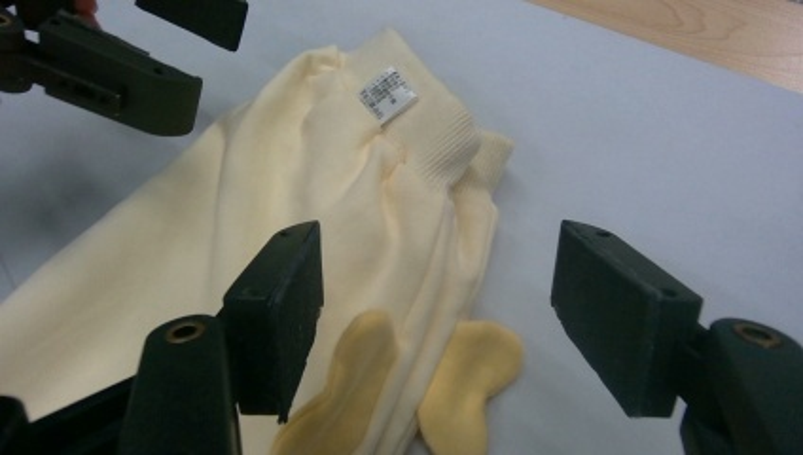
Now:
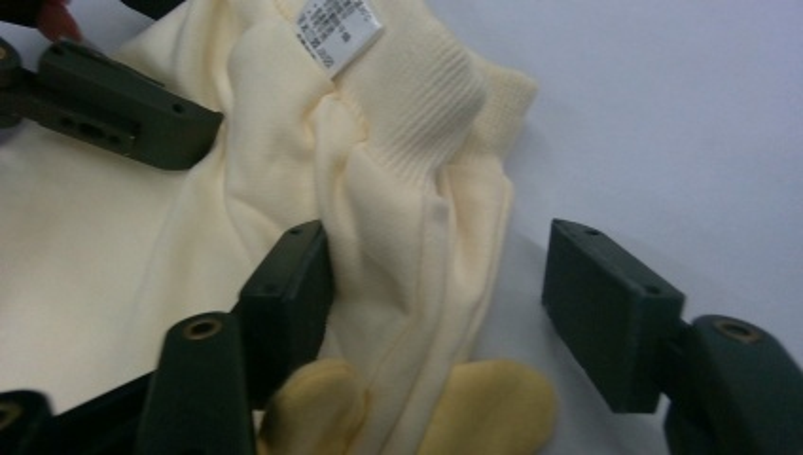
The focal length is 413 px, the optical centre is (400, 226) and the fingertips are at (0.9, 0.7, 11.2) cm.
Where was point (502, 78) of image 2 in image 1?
[490, 138]
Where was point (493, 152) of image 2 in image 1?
[484, 187]
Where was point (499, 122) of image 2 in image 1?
[487, 166]
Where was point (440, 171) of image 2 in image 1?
[451, 189]
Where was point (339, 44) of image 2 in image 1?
[388, 105]
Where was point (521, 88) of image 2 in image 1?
[502, 145]
